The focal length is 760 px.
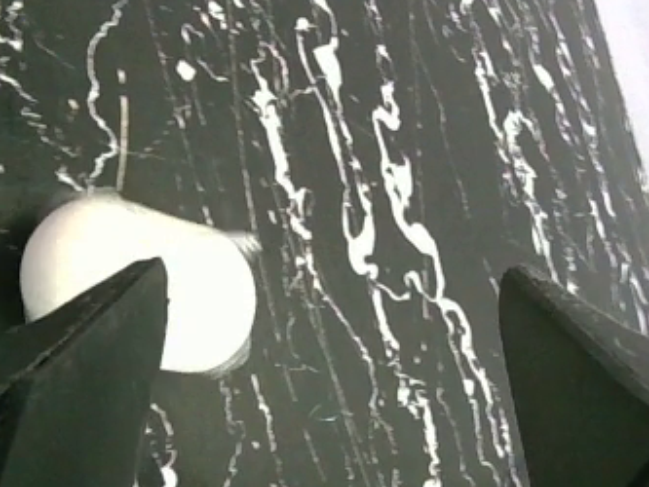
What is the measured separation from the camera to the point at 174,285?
0.196 metres

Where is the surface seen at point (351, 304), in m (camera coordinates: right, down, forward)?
(0.010, 0.023, 0.289)

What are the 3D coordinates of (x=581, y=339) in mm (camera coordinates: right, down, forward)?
(35, 13, 104)

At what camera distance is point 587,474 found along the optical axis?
0.101m

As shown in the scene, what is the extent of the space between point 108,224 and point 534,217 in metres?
0.313

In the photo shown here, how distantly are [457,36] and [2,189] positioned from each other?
28.3 cm

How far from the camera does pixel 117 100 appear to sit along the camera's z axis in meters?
0.218

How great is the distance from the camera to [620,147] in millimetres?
609

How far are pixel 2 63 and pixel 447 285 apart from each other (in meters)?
0.218

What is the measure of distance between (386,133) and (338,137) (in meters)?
0.037

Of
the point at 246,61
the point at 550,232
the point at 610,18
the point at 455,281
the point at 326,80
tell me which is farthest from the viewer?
the point at 610,18

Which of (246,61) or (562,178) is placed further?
(562,178)

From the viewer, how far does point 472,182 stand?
38.7cm

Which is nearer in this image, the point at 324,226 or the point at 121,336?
the point at 121,336

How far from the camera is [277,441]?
246mm

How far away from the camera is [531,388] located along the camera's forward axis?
0.422ft

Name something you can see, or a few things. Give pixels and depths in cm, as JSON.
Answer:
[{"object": "case", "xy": [213, 299], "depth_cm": 20.6}]

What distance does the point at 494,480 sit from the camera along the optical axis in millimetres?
350
